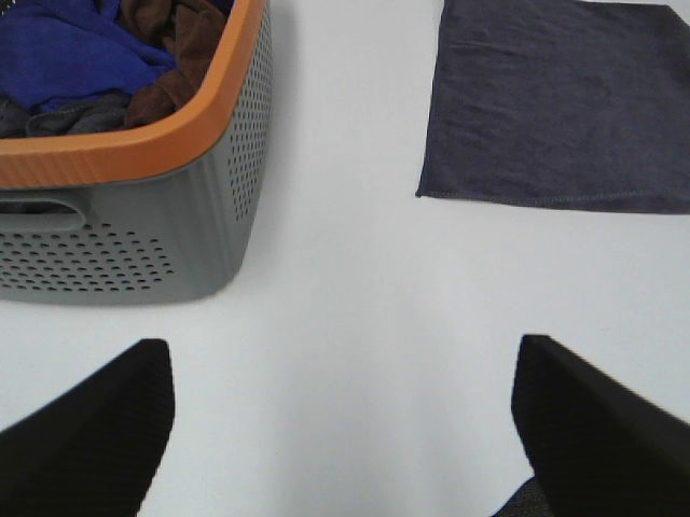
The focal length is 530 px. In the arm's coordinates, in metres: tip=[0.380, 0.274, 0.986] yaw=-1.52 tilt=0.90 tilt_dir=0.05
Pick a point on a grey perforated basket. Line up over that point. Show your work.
Grey perforated basket: at (164, 237)
Spot straight below the gripper: (329, 490)
Offset right in the picture ~ -0.100 m
Offset up in the picture ~ 0.124 m
Picture right, in the arm's axes = (cos(yaw), sin(yaw)) = (cos(-1.52), sin(-1.52)) = (0.051, -0.999)
Picture up, in the arm's axes = (-sin(yaw), cos(yaw)) = (0.999, 0.051)
Move = offset right * picture right + offset up * picture up = -0.100 * (0.051, -0.999) + 0.124 * (0.999, 0.051) = (0.119, 0.106) m
New position = tip + move = (0.380, 0.274) + (0.119, 0.106) = (0.499, 0.380) m
Distance to move = sqrt(0.119**2 + 0.106**2) = 0.159 m
Lined up before moving (within 0.02 m)? 0.159 >= 0.02, so no
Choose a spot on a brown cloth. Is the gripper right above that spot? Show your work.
Brown cloth: at (185, 27)
Spot straight below the gripper: (329, 490)
Offset right in the picture ~ -0.129 m
Offset up in the picture ~ 0.350 m
Picture right, in the arm's axes = (cos(yaw), sin(yaw)) = (cos(-1.52), sin(-1.52)) = (0.051, -0.999)
Picture up, in the arm's axes = (-sin(yaw), cos(yaw)) = (0.999, 0.051)
Move = offset right * picture right + offset up * picture up = -0.129 * (0.051, -0.999) + 0.350 * (0.999, 0.051) = (0.343, 0.147) m
New position = tip + move = (0.380, 0.274) + (0.343, 0.147) = (0.723, 0.421) m
Distance to move = sqrt(0.343**2 + 0.147**2) = 0.373 m
Lined up (within 0.02 m)? 0.373 >= 0.02, so no
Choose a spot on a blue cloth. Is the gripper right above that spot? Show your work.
Blue cloth: at (66, 53)
Spot straight below the gripper: (329, 490)
Offset right in the picture ~ -0.222 m
Offset up in the picture ~ 0.319 m
Picture right, in the arm's axes = (cos(yaw), sin(yaw)) = (cos(-1.52), sin(-1.52)) = (0.051, -0.999)
Picture up, in the arm's axes = (-sin(yaw), cos(yaw)) = (0.999, 0.051)
Move = offset right * picture right + offset up * picture up = -0.222 * (0.051, -0.999) + 0.319 * (0.999, 0.051) = (0.307, 0.238) m
New position = tip + move = (0.380, 0.274) + (0.307, 0.238) = (0.687, 0.512) m
Distance to move = sqrt(0.307**2 + 0.238**2) = 0.388 m
Lined up (within 0.02 m)? 0.388 >= 0.02, so no
